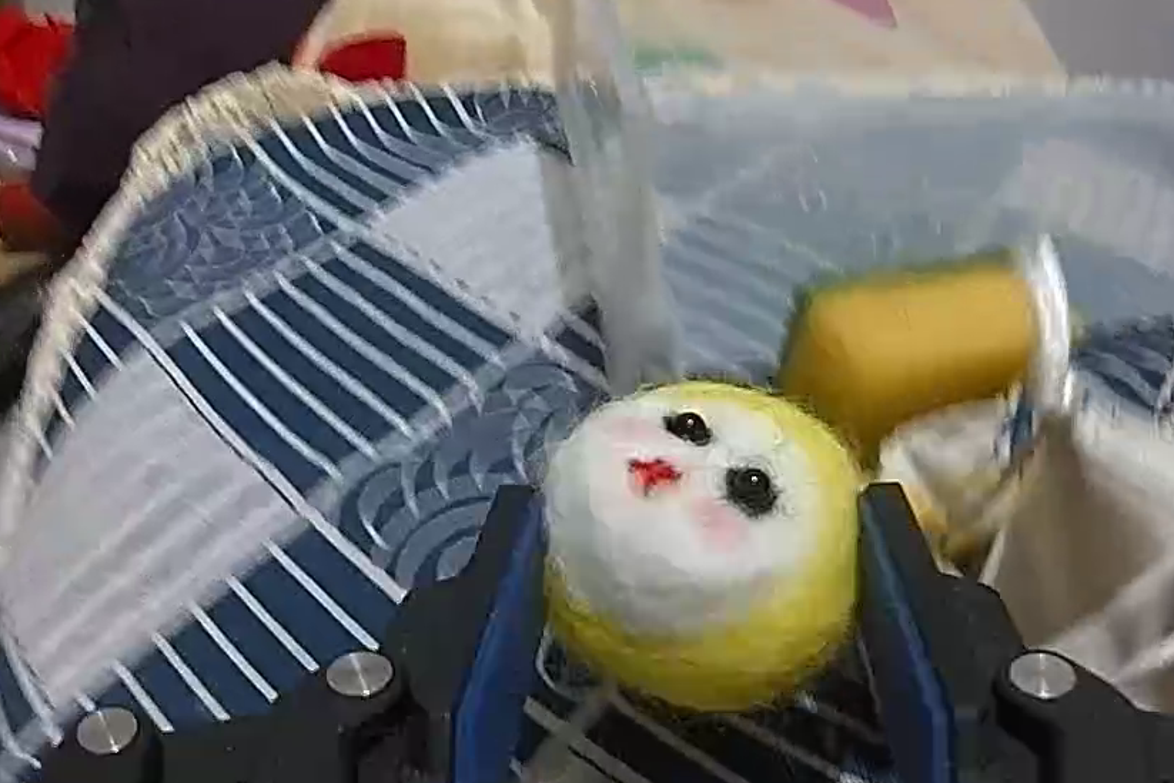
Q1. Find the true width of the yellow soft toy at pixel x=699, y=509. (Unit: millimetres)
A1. around 40mm

